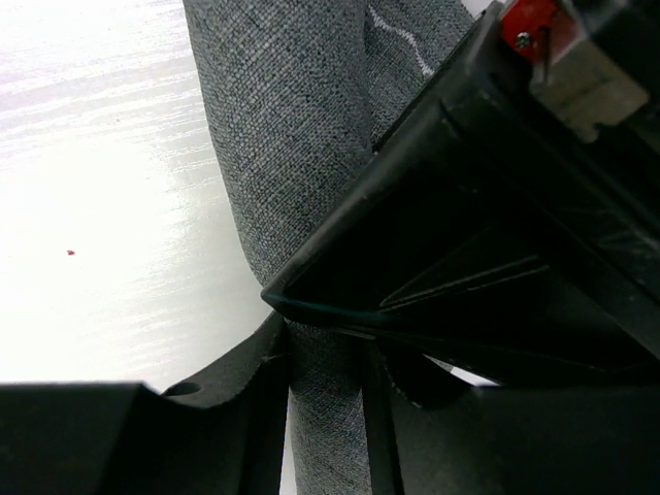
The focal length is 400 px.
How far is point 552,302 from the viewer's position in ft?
0.249

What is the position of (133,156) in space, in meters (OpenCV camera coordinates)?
(-0.062, -0.030, 0.129)

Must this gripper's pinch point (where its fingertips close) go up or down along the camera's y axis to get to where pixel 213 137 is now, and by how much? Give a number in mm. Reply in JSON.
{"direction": "up", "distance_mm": 54}

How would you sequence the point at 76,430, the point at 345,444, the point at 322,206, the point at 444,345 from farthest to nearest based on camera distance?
the point at 345,444, the point at 322,206, the point at 444,345, the point at 76,430

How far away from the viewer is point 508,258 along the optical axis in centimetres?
7.4

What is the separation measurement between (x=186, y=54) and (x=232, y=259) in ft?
0.226

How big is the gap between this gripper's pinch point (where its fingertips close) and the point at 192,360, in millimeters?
57

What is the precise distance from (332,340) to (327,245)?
0.049 metres

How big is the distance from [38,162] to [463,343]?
133 mm

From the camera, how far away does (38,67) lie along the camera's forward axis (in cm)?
11.5

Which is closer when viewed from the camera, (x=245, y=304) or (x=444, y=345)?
(x=444, y=345)

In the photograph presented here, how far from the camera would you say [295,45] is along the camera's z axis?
104 mm

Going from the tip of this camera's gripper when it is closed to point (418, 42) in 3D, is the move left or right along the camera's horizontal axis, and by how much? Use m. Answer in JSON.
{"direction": "right", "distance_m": 0.032}

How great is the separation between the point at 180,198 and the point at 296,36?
0.213 feet

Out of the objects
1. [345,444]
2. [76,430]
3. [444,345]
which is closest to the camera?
[76,430]

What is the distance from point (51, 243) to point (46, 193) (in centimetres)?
1.7

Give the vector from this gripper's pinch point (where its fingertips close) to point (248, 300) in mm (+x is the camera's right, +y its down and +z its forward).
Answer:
(-29, -1, 6)

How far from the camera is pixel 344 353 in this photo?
0.129 metres

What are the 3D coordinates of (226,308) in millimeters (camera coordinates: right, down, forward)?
(-39, 23, 154)

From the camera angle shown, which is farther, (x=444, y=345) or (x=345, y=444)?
(x=345, y=444)

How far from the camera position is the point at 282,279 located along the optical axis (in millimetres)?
104

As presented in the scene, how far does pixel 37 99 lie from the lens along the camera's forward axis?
0.117 meters

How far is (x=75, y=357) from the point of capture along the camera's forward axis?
147 millimetres

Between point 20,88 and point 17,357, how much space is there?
91 mm

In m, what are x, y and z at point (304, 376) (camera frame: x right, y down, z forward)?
(-0.007, 0.041, 0.129)

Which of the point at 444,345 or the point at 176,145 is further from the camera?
the point at 176,145

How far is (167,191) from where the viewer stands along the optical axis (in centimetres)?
13.5
